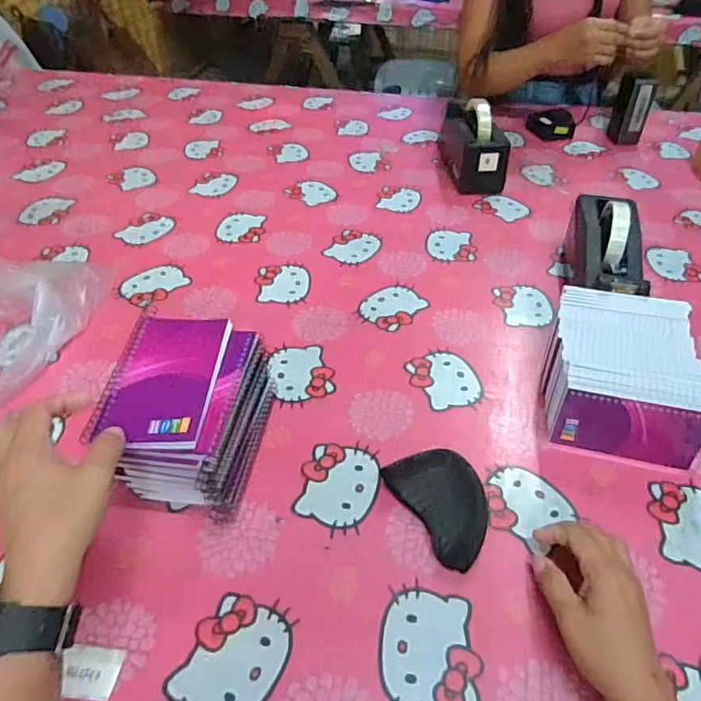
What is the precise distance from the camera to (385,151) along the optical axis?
970mm

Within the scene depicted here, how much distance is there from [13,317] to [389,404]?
1.509ft

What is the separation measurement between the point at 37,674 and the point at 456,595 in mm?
282

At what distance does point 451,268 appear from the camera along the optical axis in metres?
0.721

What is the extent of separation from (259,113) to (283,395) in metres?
0.784

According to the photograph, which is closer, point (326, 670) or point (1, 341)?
point (326, 670)

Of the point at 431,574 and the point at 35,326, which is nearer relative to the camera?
the point at 431,574

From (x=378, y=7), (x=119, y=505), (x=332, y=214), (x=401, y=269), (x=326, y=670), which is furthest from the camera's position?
(x=378, y=7)

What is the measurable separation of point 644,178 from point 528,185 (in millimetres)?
211

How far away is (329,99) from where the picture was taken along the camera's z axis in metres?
1.158

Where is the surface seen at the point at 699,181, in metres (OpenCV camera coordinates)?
(0.622, -0.303, 0.861)

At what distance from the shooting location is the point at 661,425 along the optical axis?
1.577 feet

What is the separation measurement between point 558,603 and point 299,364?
1.123 feet

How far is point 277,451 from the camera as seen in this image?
53.8cm

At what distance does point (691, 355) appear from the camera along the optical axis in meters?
0.493

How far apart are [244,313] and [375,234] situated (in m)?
0.240

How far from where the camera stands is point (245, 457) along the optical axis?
53.6cm

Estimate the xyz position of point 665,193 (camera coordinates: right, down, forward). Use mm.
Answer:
(543, -273, 840)

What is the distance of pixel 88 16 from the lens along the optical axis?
162.6cm

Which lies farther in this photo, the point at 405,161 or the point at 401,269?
the point at 405,161

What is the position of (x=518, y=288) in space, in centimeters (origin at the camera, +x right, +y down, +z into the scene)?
(22.7, -8.7, 68.5)

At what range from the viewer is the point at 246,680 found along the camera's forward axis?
41.7 cm

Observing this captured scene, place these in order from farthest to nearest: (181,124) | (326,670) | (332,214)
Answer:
(181,124), (332,214), (326,670)
